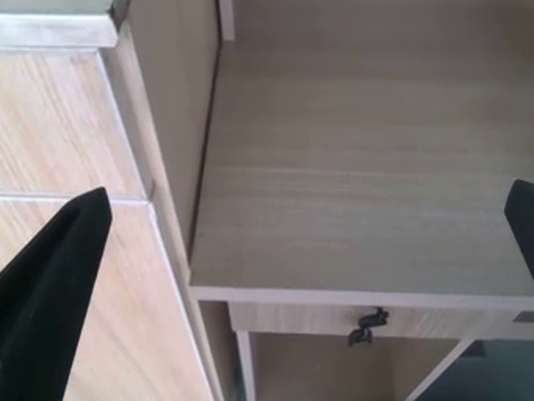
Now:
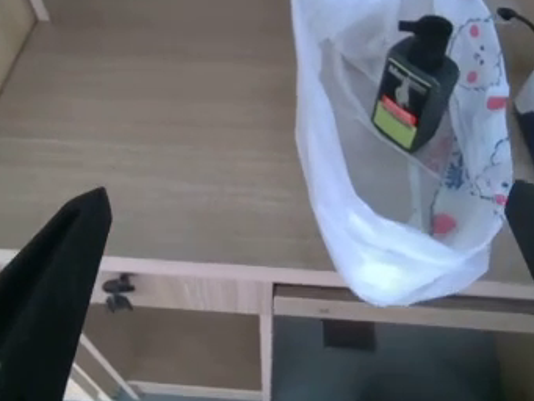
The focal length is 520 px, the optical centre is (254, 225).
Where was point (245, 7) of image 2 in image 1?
[429, 22]
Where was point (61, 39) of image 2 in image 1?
[254, 61]
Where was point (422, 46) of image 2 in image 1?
out of view
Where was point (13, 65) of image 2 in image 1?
[213, 89]
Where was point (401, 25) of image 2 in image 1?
out of view
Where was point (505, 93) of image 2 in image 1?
out of view
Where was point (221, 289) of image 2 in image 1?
[464, 318]
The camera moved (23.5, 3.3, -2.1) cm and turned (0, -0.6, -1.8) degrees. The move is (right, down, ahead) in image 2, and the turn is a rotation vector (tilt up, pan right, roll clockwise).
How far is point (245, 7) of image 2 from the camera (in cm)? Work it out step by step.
Match in image 1: (429, 22)
Lens distortion: small
Corrected for the turn = (429, 22) rotated by (0, 0.6, 1.8) degrees = (441, 27)
Parallax in x = 441 - 245 = 196 px
Pixels from centre = 441 - 254 = 187 px
Depth = (focal length * move right - pixels from centre * move ahead) / parallax = (520 * 23.5 - 187 * (-2.1)) / 196 = (12220 - (-392.7)) / 196 = 12612.7 / 196 = 64.4 cm
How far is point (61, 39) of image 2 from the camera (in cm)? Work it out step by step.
Match in image 1: (254, 61)
Lens distortion: small
Corrected for the turn = (254, 61) rotated by (0, 0.6, 1.8) degrees = (265, 61)
Parallax in x = 265 - 61 = 204 px
Pixels from centre = 265 - 254 = 11 px
Depth = (focal length * move right - pixels from centre * move ahead) / parallax = (520 * 23.5 - 11 * (-2.1)) / 204 = (12220 - (-23.1)) / 204 = 12243.1 / 204 = 60.0 cm
